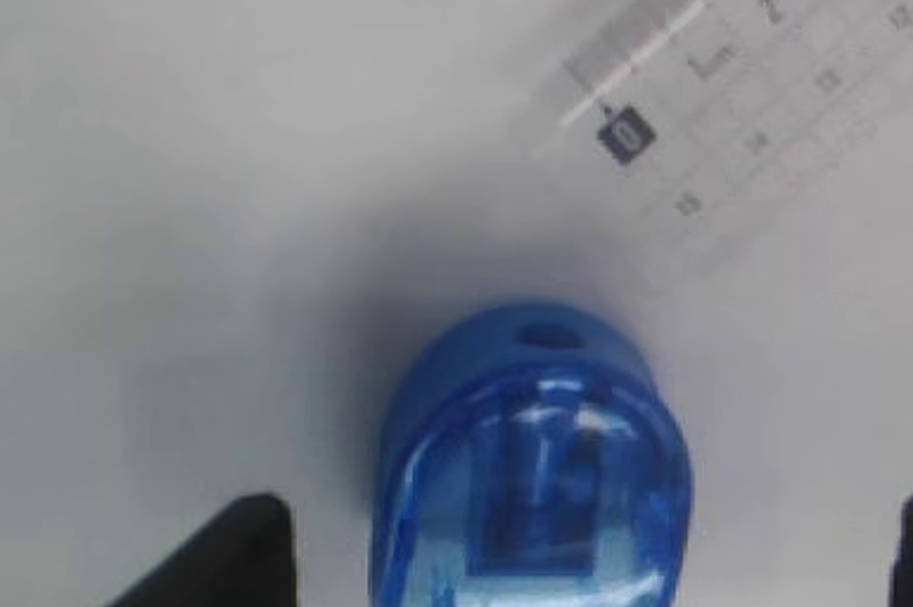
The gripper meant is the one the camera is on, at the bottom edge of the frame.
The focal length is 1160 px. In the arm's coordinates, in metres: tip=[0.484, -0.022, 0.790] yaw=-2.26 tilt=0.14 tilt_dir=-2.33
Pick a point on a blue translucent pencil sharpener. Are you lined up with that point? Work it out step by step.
Blue translucent pencil sharpener: at (534, 463)
Going straight down, the gripper lands at: (580, 513)
Error right in the picture ≈ -0.005 m
Error up in the picture ≈ 0.008 m
Picture right, in the arm's axes = (cos(yaw), sin(yaw)) = (cos(-2.26), sin(-2.26)) = (-0.636, -0.772)
Picture up, in the arm's axes = (-sin(yaw), cos(yaw)) = (0.772, -0.636)
Move = error right × picture right + error up × picture up = -0.005 × (-0.636, -0.772) + 0.008 × (0.772, -0.636) = (0.009, -0.001) m
Goal = tip + move = (0.484, -0.022) + (0.009, -0.001) = (0.493, -0.023) m
Distance to move = √(0.009² + (-0.001)²) = 0.009 m
Lined up (within 0.02 m)? 0.009 < 0.02, so yes
